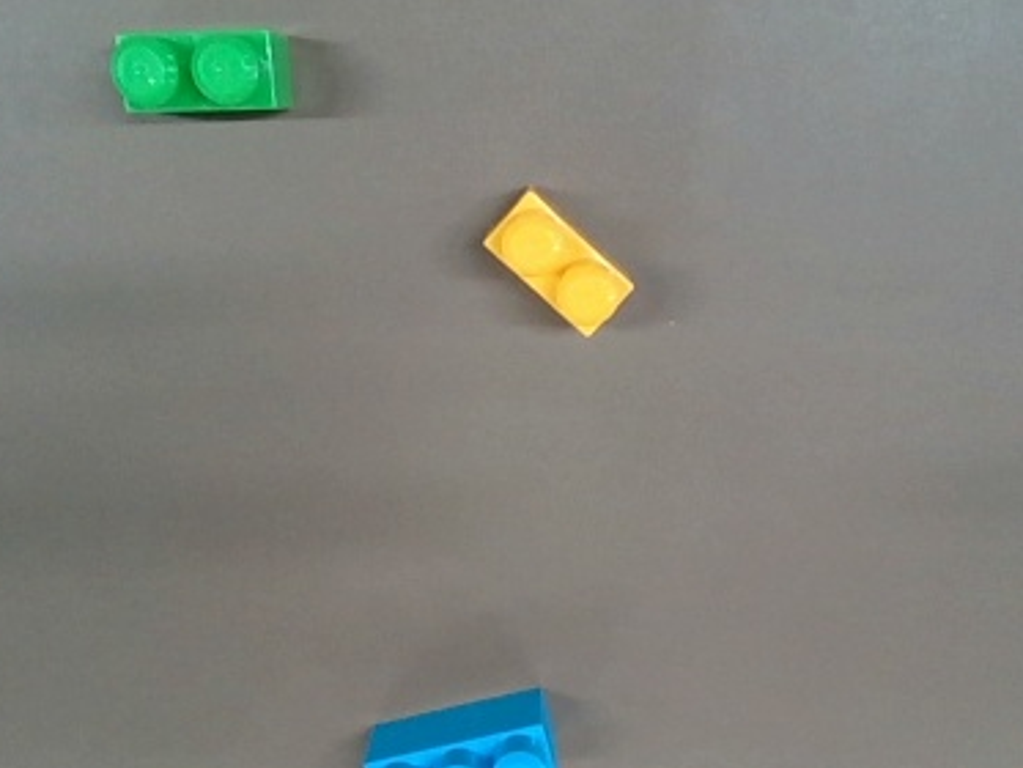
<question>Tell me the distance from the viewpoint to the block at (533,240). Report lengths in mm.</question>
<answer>455 mm</answer>
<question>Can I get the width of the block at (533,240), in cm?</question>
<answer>3.1 cm</answer>
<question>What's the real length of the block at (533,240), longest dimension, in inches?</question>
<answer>2.5 in</answer>
